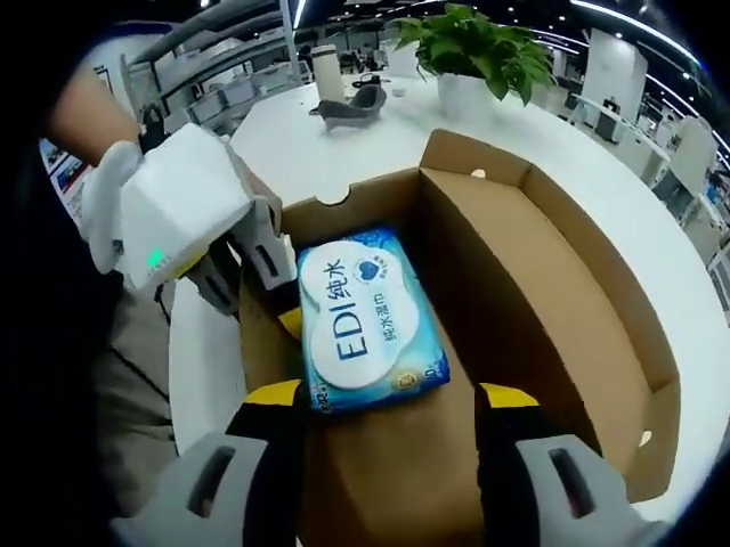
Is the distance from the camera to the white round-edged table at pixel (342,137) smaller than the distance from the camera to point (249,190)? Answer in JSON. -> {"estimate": false}
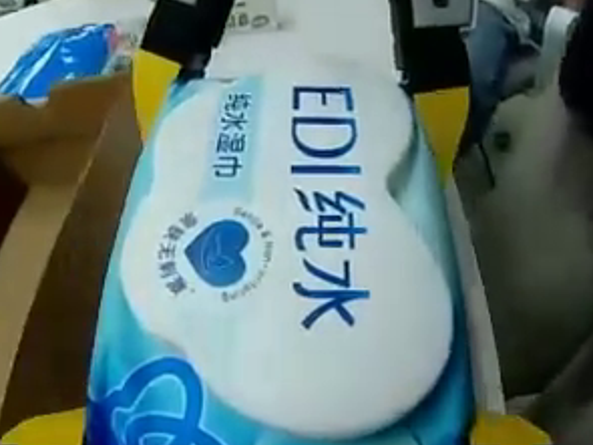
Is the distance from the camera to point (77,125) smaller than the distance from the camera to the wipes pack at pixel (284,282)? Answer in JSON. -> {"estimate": false}
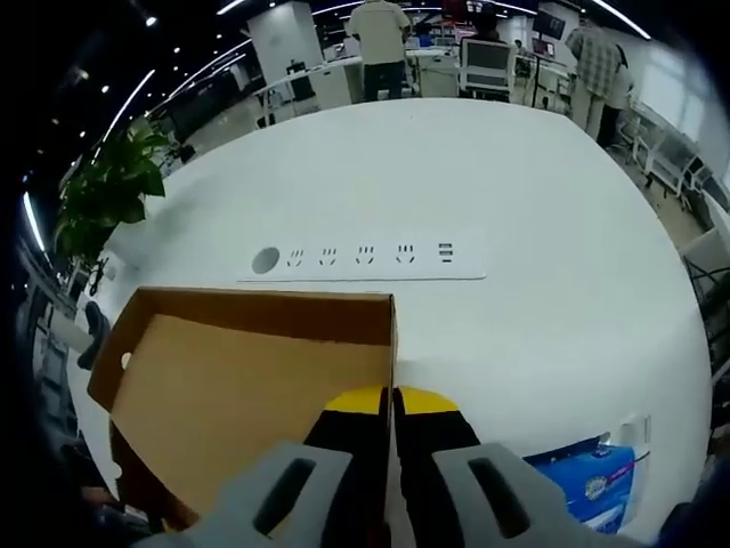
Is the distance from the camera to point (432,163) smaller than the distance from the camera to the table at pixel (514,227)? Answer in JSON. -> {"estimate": false}
